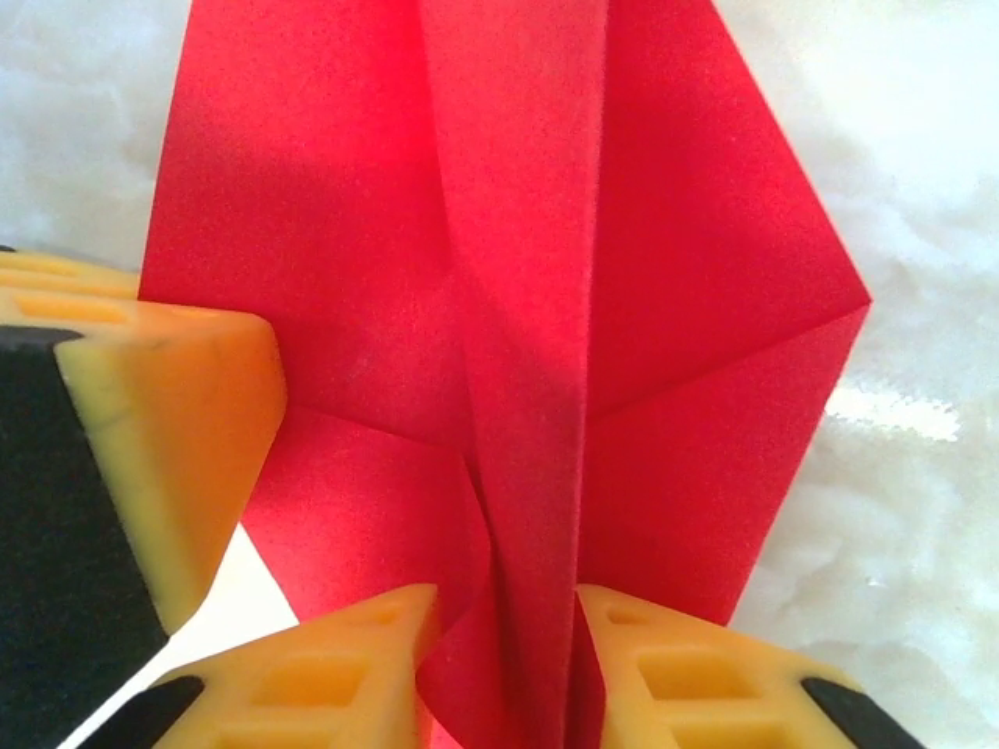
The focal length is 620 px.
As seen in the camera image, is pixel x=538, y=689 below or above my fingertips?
In the camera image, pixel x=538, y=689 is below the fingertips.
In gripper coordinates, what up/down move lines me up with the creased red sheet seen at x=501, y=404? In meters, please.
The gripper should go 0.031 meters up.
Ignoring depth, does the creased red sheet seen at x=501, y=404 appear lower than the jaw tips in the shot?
Nope.
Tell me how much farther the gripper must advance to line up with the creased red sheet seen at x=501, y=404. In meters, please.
Around 0.010 meters to go.
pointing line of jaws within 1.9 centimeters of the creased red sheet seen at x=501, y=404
Nope.
